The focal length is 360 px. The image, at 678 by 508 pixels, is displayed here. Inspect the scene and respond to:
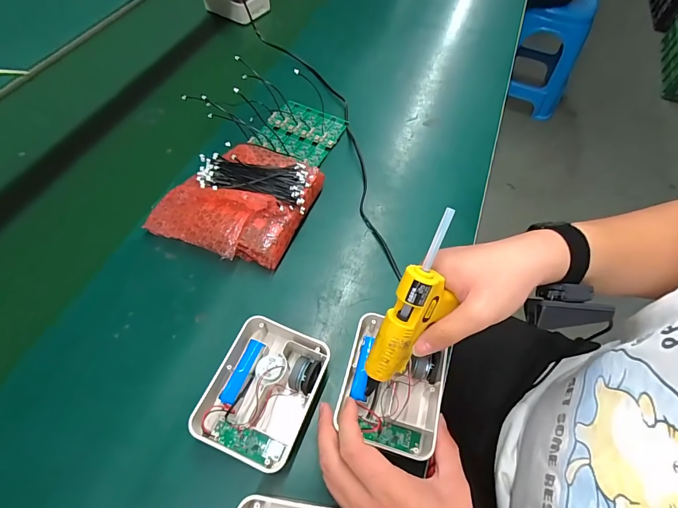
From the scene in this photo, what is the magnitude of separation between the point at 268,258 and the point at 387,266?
156 millimetres

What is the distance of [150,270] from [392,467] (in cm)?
36.5

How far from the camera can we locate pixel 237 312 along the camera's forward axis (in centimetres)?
43.9

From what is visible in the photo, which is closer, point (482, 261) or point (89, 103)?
point (482, 261)

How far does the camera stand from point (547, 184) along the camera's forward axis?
75.17 inches

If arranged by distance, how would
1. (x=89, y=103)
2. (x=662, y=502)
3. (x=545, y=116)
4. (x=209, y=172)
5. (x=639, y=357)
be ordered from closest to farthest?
(x=662, y=502) < (x=639, y=357) < (x=209, y=172) < (x=89, y=103) < (x=545, y=116)

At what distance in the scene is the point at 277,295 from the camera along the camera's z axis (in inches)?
17.85

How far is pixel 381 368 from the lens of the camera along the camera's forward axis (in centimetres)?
33.8

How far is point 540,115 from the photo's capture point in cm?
177.9

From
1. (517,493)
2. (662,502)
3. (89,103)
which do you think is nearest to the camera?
(662,502)

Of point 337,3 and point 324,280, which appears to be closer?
point 324,280

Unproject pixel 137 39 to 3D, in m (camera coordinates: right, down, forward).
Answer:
(-0.567, -0.606, 1.018)

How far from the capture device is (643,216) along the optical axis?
1.214 ft

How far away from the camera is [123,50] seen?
3.357ft

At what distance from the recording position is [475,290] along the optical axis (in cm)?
32.2

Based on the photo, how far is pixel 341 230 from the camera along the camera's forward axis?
1.702 ft

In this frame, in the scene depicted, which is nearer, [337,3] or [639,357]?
[639,357]

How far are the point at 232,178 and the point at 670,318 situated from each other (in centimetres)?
47.0

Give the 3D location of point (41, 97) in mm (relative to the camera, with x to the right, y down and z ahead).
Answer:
(-826, -435, 1002)

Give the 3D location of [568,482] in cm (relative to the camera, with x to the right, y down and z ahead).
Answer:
(20.2, 20.2, 31.8)

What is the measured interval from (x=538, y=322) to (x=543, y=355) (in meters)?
0.20

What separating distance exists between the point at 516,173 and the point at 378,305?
1.80m

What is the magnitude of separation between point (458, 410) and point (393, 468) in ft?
0.91
